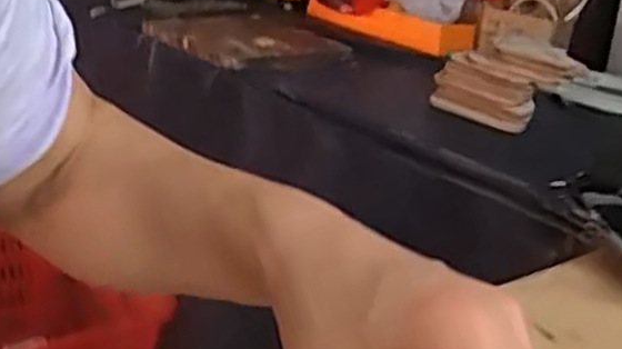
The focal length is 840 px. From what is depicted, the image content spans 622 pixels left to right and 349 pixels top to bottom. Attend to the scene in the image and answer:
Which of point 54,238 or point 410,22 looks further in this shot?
point 410,22

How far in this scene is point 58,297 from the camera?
171.1 cm

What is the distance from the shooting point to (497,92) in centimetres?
107.0

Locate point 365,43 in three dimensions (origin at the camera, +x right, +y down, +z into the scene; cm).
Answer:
(9.4, -22.4, 144.0)

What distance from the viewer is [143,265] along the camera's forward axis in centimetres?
36.8

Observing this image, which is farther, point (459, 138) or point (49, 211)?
point (459, 138)

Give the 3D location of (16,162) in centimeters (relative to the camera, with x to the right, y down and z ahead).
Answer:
(-11.7, -0.5, 32.7)

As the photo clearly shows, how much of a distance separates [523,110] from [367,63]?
0.359 meters

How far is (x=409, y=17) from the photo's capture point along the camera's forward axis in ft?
4.948

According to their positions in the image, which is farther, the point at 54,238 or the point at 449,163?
the point at 449,163

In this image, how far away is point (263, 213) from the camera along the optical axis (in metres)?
0.295

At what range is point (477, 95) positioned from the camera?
109.1cm

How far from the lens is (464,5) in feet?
5.211

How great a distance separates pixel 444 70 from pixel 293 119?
209 millimetres

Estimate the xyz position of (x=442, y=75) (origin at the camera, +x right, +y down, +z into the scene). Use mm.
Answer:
(174, -132, 1116)

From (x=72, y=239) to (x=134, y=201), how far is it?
5.1 cm

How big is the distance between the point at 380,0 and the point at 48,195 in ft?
4.025

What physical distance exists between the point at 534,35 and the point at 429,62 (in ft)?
0.714

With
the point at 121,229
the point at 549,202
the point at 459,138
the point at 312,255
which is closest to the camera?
the point at 312,255

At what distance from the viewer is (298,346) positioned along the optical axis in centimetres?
25.9

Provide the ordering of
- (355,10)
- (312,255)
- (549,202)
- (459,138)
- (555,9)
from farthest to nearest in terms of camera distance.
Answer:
(355,10) → (555,9) → (459,138) → (549,202) → (312,255)

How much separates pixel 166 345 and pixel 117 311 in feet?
0.411

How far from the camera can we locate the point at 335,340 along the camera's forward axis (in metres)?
0.244
